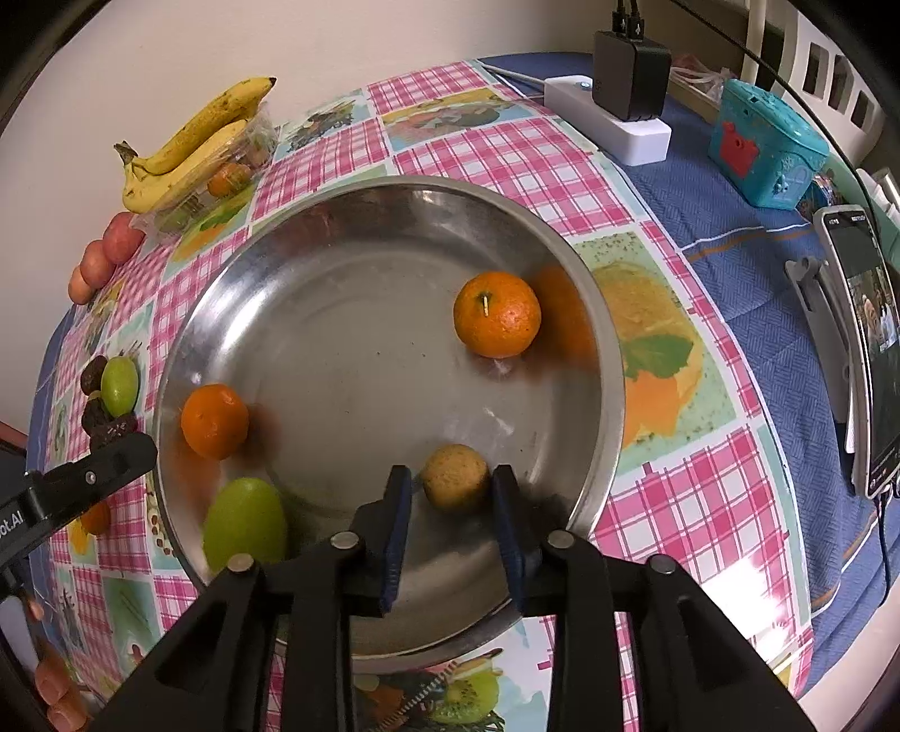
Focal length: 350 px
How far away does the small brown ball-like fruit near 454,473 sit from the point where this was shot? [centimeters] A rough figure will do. 12 centimeters
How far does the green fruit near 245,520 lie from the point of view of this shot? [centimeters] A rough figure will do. 11 centimeters
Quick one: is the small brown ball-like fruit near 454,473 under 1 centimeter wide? no
